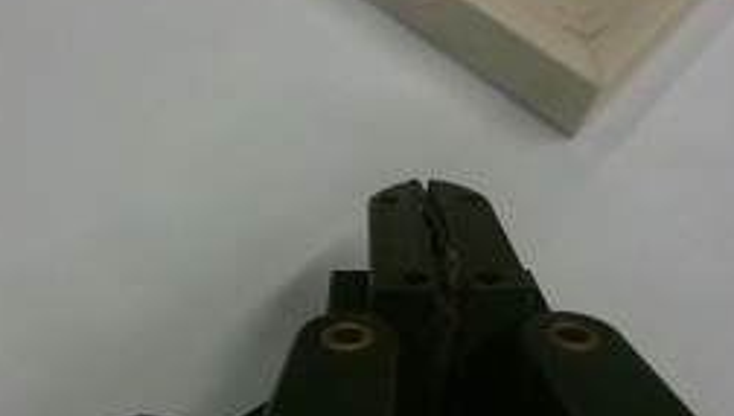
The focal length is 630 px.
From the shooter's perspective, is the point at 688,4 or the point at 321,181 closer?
the point at 321,181

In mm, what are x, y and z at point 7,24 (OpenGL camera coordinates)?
(-93, 48, -163)

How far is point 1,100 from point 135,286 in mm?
62

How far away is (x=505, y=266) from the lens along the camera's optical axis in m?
0.08

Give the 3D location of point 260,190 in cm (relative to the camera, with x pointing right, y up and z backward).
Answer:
(-2.4, 0.4, -14.1)

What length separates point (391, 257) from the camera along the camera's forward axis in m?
0.09

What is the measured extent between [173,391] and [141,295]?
0.02 metres

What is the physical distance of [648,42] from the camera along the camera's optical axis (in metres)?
0.16

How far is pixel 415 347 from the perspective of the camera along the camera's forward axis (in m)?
0.08

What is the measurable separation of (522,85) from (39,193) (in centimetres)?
11.4

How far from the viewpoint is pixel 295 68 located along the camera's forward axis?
6.23 inches

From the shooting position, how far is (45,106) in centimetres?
15.1

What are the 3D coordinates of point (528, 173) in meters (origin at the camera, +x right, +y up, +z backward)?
(0.037, 0.008, -0.145)

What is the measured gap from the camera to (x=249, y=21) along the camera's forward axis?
165 mm

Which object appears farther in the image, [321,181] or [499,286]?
[321,181]

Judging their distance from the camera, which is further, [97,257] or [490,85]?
[490,85]

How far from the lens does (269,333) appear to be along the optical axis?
126mm

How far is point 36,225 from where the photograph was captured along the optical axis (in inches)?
5.33

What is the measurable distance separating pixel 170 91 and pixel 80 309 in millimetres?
57

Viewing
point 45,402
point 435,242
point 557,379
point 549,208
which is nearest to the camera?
point 557,379

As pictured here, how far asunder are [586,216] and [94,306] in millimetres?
106

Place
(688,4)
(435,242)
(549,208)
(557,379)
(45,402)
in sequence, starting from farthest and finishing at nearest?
(688,4), (549,208), (45,402), (435,242), (557,379)

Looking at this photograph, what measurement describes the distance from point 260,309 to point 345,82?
0.201 ft
